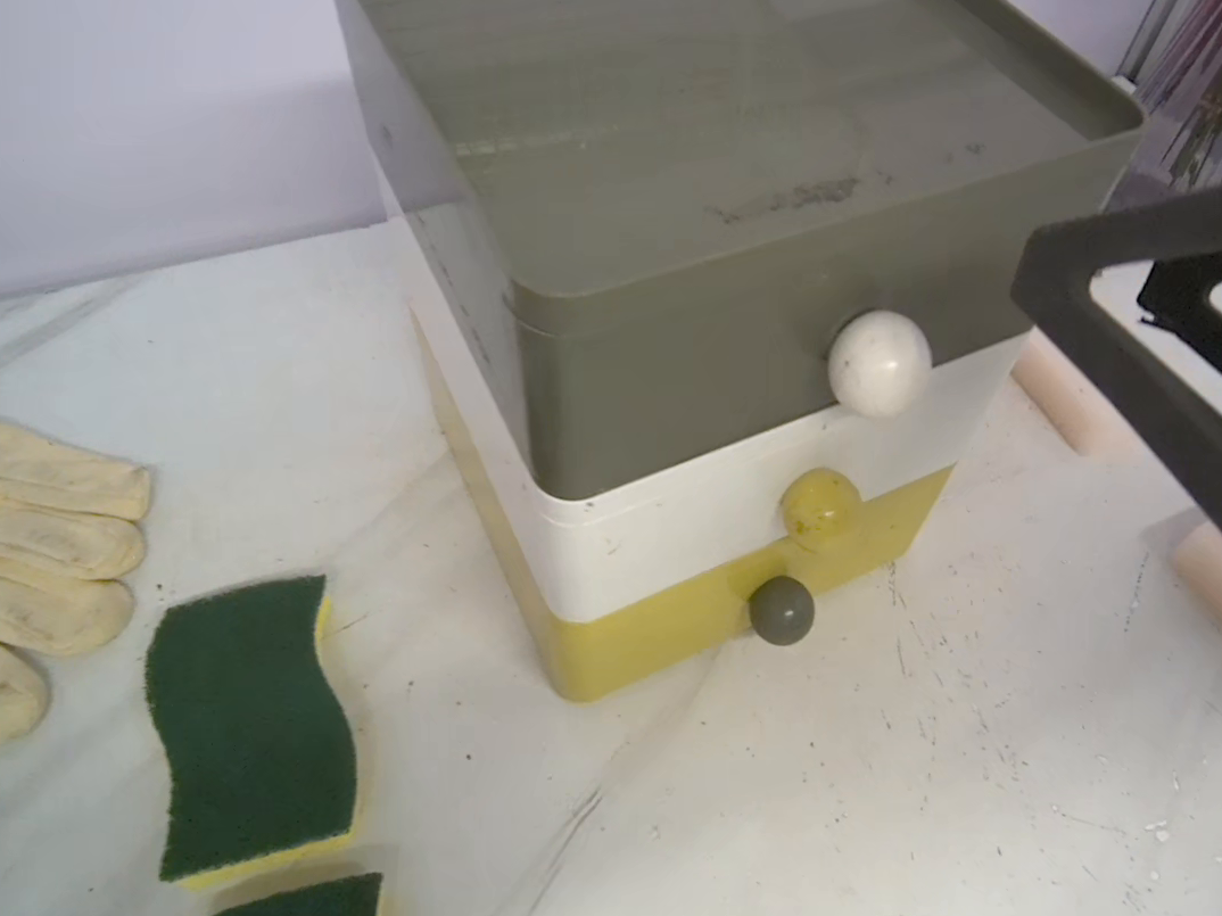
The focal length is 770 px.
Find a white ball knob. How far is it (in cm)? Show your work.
Pixel: (878, 353)
Edge pixels: (828, 364), (931, 364)
Apparent size = 931 − 828 = 103 px
Real size ≈ 2.9 cm
Depth = focal length × real size / apparent size = 770 × 2.9 / 103 = 21.7 cm
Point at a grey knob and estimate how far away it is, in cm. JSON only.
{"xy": [779, 604], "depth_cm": 32.9}
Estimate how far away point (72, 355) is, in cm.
43.2
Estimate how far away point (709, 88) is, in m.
0.233
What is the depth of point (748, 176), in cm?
21.2
